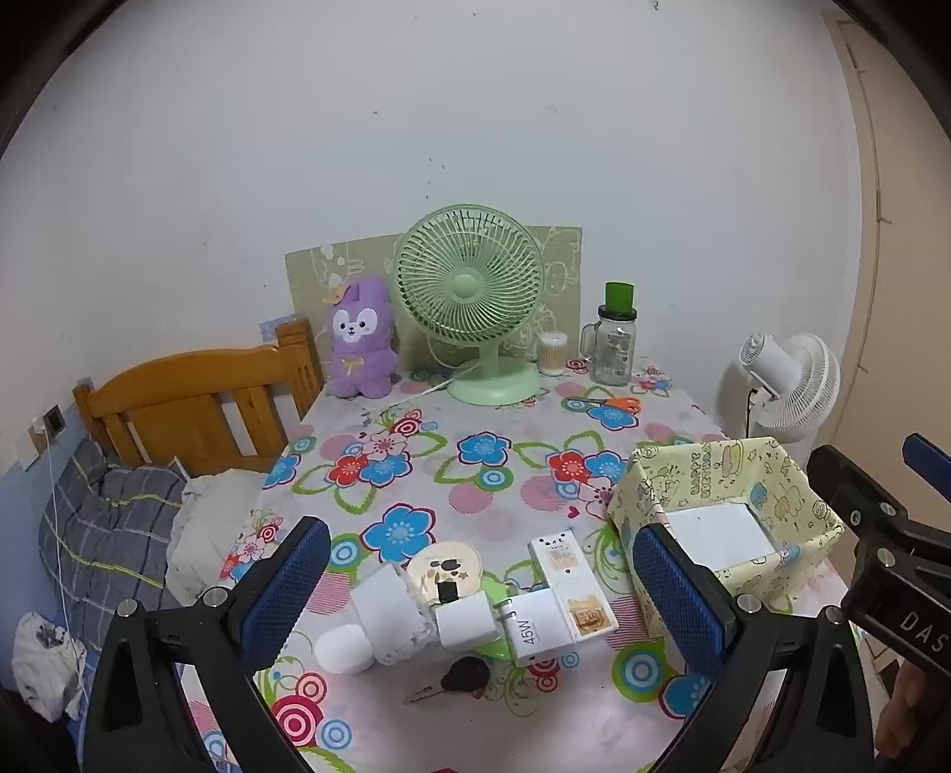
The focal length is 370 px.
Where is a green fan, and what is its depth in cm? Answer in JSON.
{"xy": [467, 269], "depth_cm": 46.2}
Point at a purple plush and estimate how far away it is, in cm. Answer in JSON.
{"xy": [364, 361], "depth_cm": 63.2}
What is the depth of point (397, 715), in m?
0.210
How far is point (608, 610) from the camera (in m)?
0.265
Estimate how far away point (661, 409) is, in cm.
57.4
